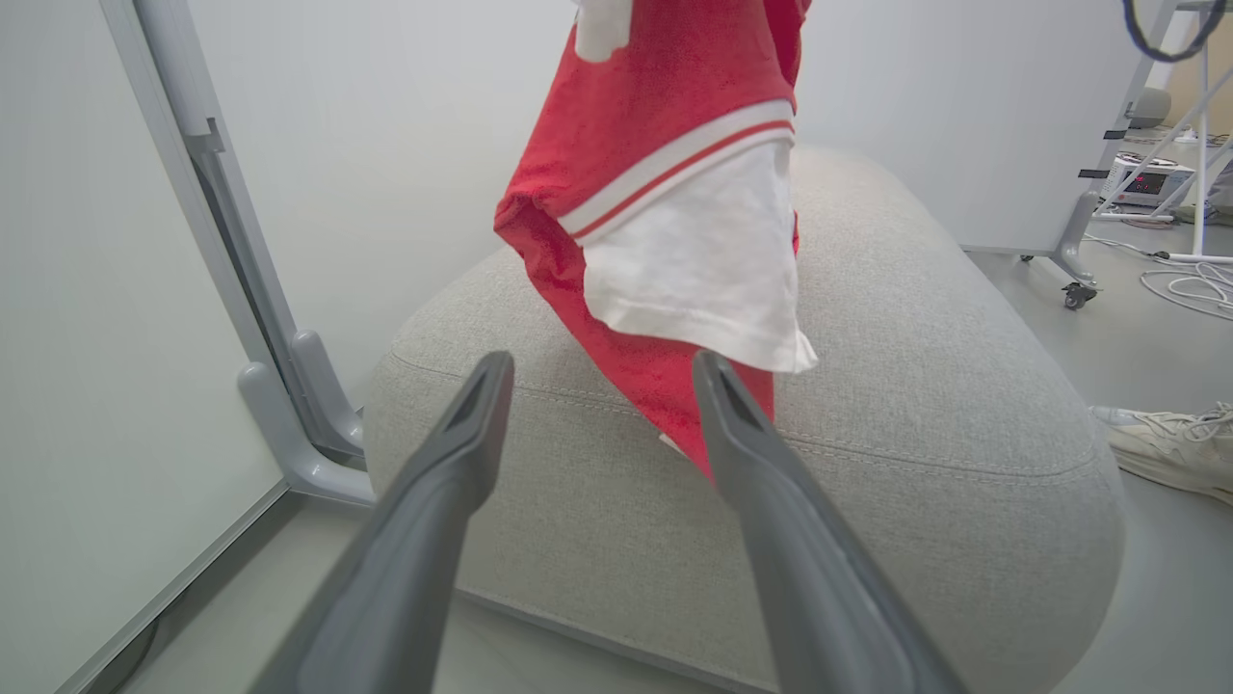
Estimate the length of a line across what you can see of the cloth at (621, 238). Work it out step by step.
Actual size ~ 13.2 cm
Edges: (506, 241), (791, 235)
Size in pixels = sqrt((791 - 506)**2 + (241 - 235)**2) = 285 px
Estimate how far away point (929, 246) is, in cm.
46.0
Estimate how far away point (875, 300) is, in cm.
35.7
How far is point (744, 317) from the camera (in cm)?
21.8
